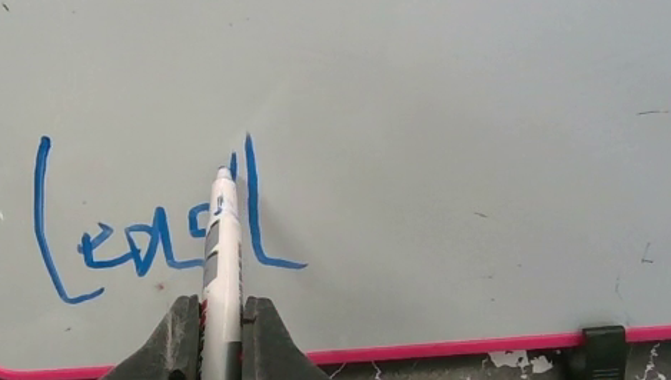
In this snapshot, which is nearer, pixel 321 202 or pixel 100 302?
pixel 321 202

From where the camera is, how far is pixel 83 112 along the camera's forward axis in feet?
0.615

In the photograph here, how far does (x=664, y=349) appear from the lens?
24.8 cm

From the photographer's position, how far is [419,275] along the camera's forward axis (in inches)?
8.48

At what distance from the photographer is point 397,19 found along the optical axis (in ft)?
0.571

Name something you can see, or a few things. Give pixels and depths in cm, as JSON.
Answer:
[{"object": "marker", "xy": [223, 239], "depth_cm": 15.8}]

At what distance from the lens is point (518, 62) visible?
0.590ft

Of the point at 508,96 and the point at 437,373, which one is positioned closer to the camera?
the point at 508,96

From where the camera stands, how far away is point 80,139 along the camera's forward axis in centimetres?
19.2

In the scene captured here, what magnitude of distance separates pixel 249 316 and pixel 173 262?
0.331ft

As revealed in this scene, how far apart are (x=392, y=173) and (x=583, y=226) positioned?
63 millimetres

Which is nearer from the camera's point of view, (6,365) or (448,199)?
(448,199)

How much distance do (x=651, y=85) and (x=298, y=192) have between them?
103 millimetres

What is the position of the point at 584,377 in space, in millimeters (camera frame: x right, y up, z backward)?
(87, -66, -225)

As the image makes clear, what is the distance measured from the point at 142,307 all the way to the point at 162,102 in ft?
0.275

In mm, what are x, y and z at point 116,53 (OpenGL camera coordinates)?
(-64, 40, -179)

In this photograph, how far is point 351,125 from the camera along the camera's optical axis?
0.189 meters

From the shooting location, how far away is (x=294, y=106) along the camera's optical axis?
0.187m
